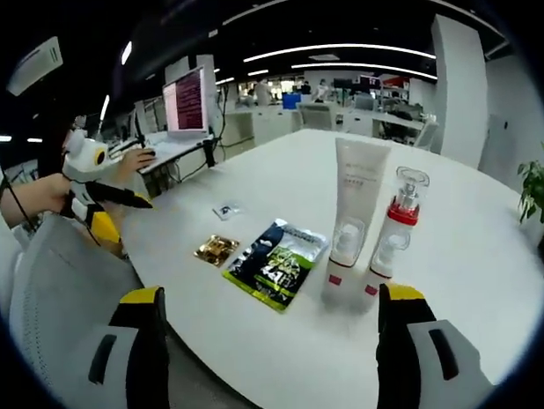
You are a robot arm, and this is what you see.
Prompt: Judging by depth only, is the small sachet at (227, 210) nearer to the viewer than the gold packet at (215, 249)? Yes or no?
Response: No

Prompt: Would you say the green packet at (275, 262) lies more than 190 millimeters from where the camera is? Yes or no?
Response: Yes

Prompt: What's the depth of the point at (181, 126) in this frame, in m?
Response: Approximately 0.626 meters

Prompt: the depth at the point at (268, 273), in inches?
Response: Approximately 10.6 inches

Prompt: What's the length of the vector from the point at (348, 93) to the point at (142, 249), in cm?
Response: Approximately 562.6 centimeters

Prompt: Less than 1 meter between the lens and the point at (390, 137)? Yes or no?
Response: No

